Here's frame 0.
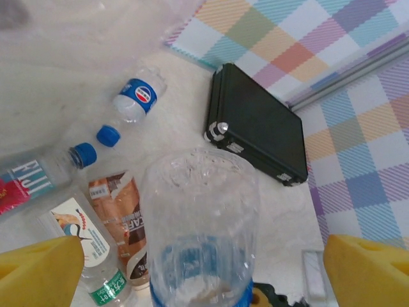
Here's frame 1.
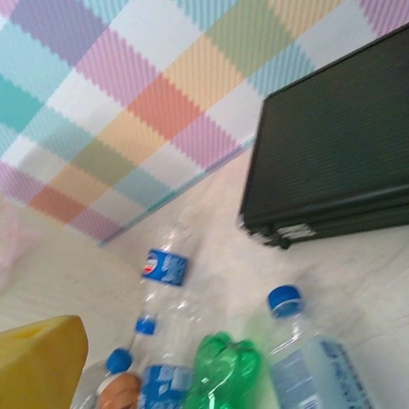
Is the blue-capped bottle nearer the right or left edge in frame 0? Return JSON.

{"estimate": "left"}

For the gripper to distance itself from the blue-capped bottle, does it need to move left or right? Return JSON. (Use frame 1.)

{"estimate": "left"}

